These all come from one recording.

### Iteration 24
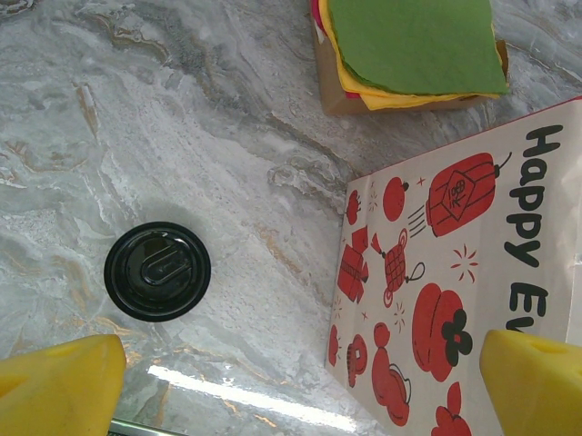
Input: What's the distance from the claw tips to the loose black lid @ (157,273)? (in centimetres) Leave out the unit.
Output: 27.5

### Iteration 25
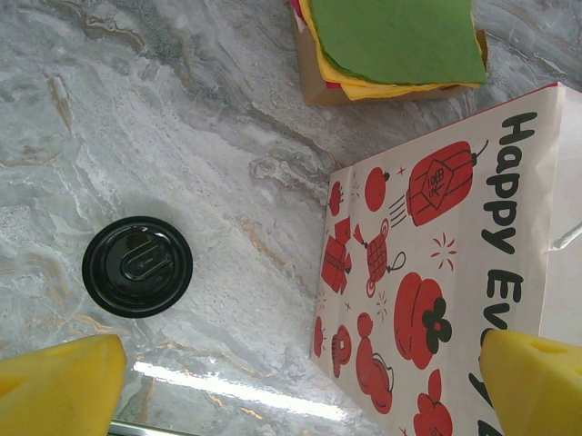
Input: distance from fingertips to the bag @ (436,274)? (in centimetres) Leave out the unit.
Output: 13.8

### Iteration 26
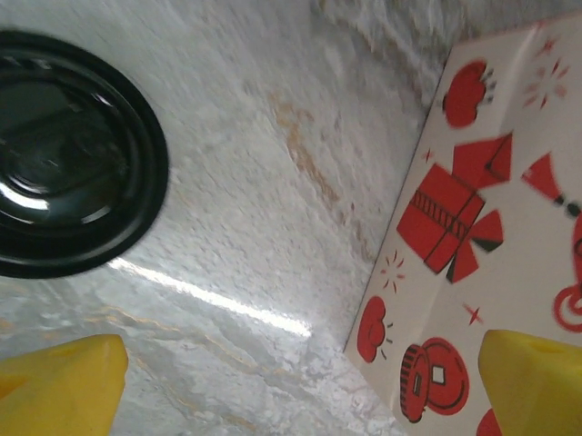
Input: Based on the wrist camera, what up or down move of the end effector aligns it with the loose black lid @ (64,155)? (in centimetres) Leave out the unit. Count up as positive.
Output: 3.3
